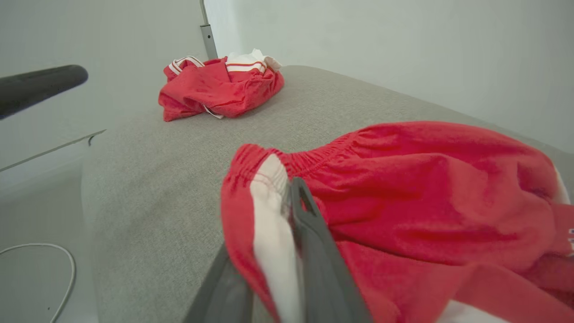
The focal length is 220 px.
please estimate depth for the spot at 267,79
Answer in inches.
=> The depth of the spot at 267,79 is 11.9 in.
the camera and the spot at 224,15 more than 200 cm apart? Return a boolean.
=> False
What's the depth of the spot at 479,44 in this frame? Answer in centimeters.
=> Measured from the camera, the spot at 479,44 is 38.0 cm away.
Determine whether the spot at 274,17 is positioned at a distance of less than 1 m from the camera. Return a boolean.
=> True
